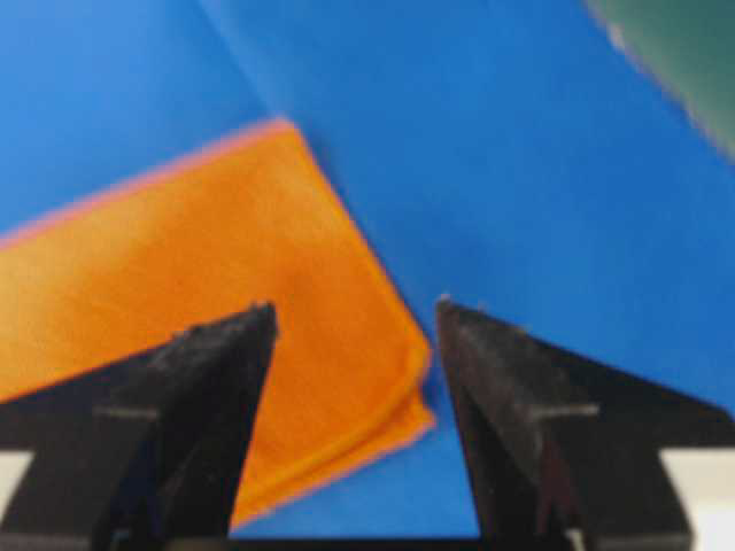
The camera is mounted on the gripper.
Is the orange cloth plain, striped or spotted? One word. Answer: plain
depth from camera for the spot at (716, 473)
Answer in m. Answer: 0.077 metres
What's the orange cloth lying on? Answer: a blue surface
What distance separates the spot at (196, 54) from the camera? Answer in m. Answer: 0.364 metres
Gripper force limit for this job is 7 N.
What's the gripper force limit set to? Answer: The gripper force limit is 7 N.
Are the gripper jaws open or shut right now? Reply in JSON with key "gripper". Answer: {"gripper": "open"}
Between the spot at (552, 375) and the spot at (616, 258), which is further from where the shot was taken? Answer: the spot at (616, 258)
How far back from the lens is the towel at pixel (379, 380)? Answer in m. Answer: 0.295 metres
